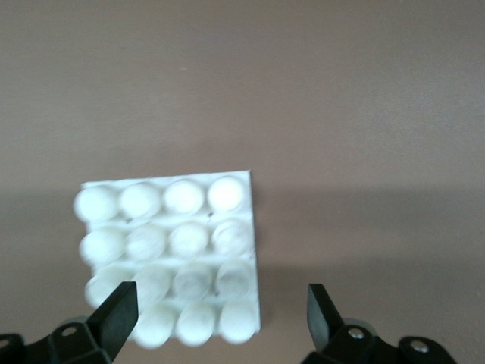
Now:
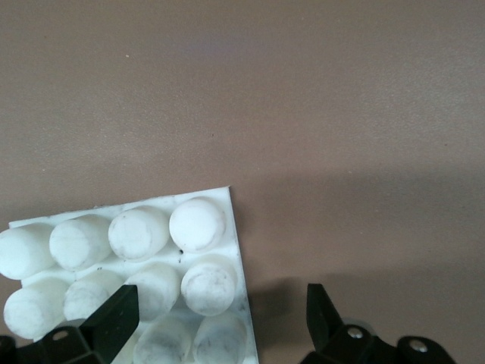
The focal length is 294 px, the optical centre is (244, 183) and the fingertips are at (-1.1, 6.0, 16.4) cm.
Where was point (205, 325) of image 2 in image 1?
[227, 264]
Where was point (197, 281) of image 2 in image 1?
[225, 233]
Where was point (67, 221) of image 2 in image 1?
[132, 185]
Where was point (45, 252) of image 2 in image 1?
[114, 206]
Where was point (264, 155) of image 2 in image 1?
[276, 151]
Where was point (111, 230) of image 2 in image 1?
[167, 192]
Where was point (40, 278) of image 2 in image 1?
[110, 224]
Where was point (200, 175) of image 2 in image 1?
[229, 160]
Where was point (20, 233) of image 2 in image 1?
[98, 191]
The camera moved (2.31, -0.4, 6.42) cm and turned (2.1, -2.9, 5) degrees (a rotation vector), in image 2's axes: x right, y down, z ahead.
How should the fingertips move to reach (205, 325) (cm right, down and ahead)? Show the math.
Match in image 1: (227, 264)
Lens distortion: small
Without the rotation = (227, 264) rotated by (-2.1, 2.9, -5) degrees = (249, 276)
Parallax in y = 276 − 325 = -49 px
Pixels from centre = 276 − 183 = 93 px
Depth = (focal length × move down − pixels from centre × move ahead) / parallax = (294 × (-0.4) − 93 × 6.42) / (-49) = (-117.6 − 597.06) / (-49) = -714.66 / (-49) = 14.6 cm
Right of the camera = (x − centre x) × depth / focal length = (205 − 244) × 14.6 / 294 = -1.9 cm
Down from the camera = (y − centre y) × depth / focal length = (325 − 183) × 14.6 / 294 = 7.1 cm
From the fingertips = (right, down, depth) − fingertips = (-1.9, 7.1, 14.6) − (-1.1, 6.0, 16.4) = (-0.8, 1.1, -1.8) cm
Would the fingertips close on that exact spot? yes
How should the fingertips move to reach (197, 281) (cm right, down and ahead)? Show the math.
Match in image 1: (225, 233)
Lens distortion: small
Without the rotation = (225, 233) rotated by (-2.1, 2.9, -5) degrees = (245, 245)
Parallax in x = 245 − 197 = 48 px
Pixels from centre = 245 − 244 = 1 px
Depth = (focal length × move right − pixels from centre × move ahead) / parallax = (294 × 2.31 − 1 × 6.42) / 48 = (679.14 − 6.42) / 48 = 672.72 / 48 = 14.0 cm
Right of the camera = (x − centre x) × depth / focal length = (197 − 244) × 14.0 / 294 = -2.2 cm
Down from the camera = (y − centre y) × depth / focal length = (281 − 183) × 14.0 / 294 = 4.7 cm
From the fingertips = (right, down, depth) − fingertips = (-2.2, 4.7, 14.0) − (-1.1, 6.0, 16.4) = (-1.1, -1.3, -2.4) cm
Would the fingertips close on that exact spot? maybe
